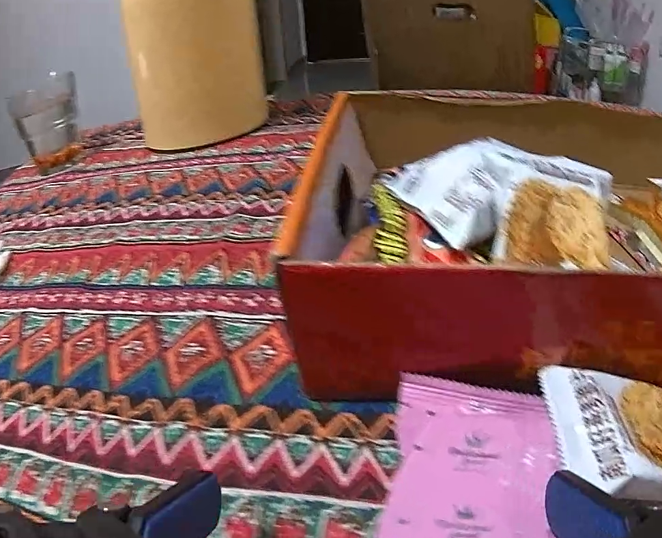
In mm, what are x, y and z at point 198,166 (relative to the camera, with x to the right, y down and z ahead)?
(-122, -96, 458)

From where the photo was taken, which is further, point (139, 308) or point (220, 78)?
point (220, 78)

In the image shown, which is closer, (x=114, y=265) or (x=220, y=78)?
(x=114, y=265)

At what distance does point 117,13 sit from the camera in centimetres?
239.4

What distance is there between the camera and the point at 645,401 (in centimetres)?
17.0

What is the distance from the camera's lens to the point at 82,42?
8.181ft

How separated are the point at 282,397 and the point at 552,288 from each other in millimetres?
120

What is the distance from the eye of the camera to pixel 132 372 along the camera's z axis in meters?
0.238

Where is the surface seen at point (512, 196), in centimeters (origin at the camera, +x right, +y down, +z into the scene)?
(6.7, -2.9, 18.3)

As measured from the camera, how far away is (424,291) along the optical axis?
169 millimetres

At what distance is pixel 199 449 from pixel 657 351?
191 mm

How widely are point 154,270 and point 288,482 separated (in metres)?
0.185

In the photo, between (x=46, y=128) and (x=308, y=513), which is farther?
(x=46, y=128)

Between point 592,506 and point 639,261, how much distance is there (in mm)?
224

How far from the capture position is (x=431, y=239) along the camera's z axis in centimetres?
20.2

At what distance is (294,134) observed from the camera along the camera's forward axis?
50.1 cm

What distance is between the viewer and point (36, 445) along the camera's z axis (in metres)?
0.203

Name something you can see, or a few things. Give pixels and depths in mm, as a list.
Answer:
- pink packet (461, 494): 147 mm
